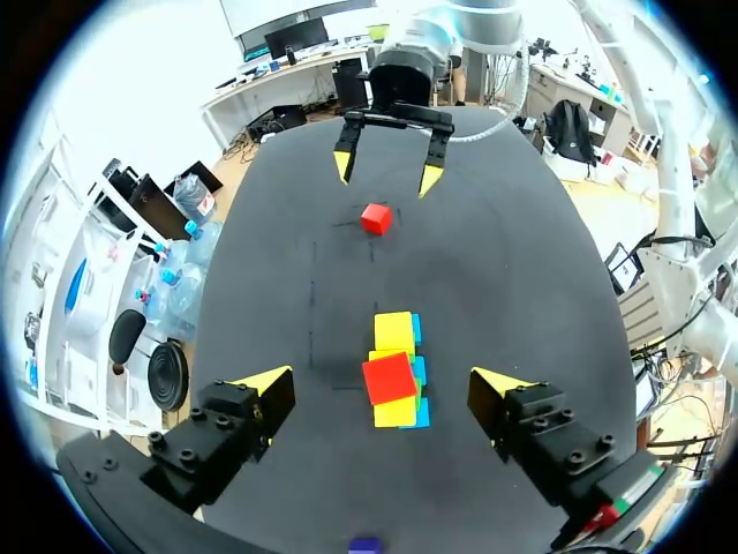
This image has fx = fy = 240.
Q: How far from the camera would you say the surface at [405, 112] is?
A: Around 23.7 centimeters
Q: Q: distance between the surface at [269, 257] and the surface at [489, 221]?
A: Around 34.6 centimeters
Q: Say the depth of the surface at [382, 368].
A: Around 15.3 centimeters
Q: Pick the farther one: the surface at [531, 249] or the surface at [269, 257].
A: The surface at [269, 257]
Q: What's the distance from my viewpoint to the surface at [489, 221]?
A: Around 33.5 centimeters
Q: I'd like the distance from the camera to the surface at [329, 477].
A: Around 20.8 centimeters
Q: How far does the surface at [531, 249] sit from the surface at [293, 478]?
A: Around 44.3 centimeters
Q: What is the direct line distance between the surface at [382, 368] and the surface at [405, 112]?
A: Around 27.3 centimeters
